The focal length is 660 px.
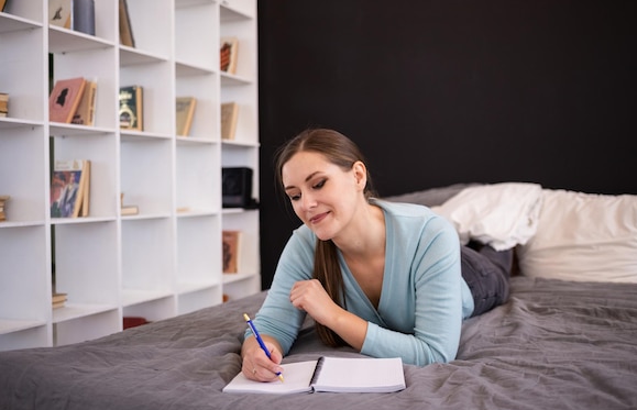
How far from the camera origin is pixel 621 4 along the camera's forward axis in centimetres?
322

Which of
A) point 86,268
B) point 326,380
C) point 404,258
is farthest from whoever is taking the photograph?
point 86,268

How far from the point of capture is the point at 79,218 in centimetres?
283

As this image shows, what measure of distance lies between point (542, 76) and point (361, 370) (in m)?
2.47

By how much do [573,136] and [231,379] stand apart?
2493 mm

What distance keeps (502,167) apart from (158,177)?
179 centimetres

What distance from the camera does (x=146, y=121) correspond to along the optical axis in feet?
11.1

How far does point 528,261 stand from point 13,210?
213 cm

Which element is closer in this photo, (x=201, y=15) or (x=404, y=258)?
(x=404, y=258)

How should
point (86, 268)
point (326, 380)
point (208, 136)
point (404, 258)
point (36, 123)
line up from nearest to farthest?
1. point (326, 380)
2. point (404, 258)
3. point (36, 123)
4. point (86, 268)
5. point (208, 136)

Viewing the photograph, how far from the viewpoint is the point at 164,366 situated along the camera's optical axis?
1484 millimetres

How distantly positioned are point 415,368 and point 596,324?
77 centimetres

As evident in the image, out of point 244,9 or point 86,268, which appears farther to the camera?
point 244,9

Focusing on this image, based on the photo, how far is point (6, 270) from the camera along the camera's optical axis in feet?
8.79

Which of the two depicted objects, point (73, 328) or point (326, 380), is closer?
point (326, 380)

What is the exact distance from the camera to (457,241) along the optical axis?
173 centimetres

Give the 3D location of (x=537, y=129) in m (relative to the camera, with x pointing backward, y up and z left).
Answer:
(-3.42, 0.39, -1.13)

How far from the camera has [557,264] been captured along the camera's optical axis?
2745mm

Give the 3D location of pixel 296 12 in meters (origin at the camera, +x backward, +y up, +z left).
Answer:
(-4.05, 1.17, 0.13)

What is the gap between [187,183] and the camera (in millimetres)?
3839

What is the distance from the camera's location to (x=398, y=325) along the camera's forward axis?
1779mm

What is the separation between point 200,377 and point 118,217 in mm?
1736

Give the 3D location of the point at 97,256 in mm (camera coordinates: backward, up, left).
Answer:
(-3031, -236, 1010)
